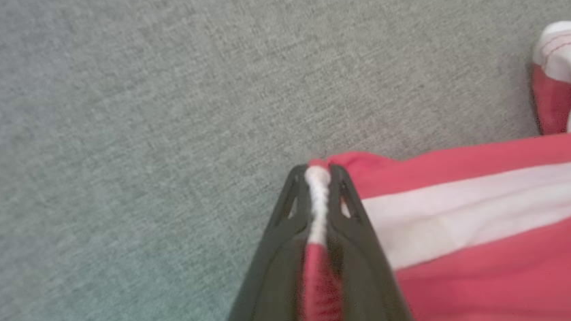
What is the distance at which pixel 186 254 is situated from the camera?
0.331 ft

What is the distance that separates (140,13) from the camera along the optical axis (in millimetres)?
102

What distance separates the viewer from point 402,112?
0.430 ft

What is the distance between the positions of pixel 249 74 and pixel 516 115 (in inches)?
5.39

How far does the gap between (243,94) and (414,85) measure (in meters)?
0.071

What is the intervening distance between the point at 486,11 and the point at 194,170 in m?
0.148

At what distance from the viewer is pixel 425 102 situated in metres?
0.135

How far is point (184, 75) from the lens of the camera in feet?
0.338

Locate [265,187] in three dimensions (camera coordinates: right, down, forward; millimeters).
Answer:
(-6, 9, 110)

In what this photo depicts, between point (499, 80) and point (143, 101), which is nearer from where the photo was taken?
point (143, 101)

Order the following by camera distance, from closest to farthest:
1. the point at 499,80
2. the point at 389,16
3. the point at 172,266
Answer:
the point at 172,266 < the point at 389,16 < the point at 499,80

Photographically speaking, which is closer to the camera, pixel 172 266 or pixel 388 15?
pixel 172 266

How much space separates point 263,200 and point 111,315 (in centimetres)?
5.2

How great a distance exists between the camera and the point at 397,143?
0.435ft

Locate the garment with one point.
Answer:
(561, 268)

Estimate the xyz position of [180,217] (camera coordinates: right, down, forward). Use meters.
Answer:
(-0.030, 0.017, 0.101)

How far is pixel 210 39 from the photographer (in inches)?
4.15

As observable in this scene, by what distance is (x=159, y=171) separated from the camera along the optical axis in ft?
0.326
